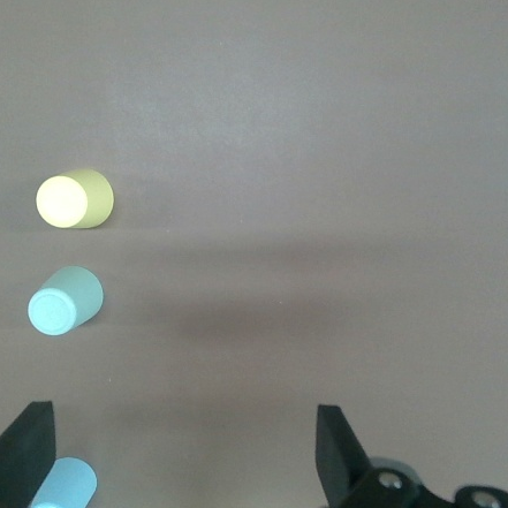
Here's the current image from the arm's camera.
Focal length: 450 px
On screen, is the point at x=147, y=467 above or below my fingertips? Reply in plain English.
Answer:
In the image, the point at x=147, y=467 is below the fingertips.
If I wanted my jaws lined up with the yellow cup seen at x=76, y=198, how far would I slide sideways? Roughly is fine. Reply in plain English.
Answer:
The left-right offset of the yellow cup seen at x=76, y=198 with respect to the end effector is 14 cm left.
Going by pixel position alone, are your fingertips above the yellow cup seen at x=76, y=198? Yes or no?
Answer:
No.
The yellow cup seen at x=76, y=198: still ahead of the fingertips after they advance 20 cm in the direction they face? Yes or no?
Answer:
yes
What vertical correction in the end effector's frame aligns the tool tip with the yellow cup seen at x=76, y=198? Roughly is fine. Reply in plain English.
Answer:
The gripper's vertical error to the yellow cup seen at x=76, y=198, expressed in its own frame, is 8 cm up.
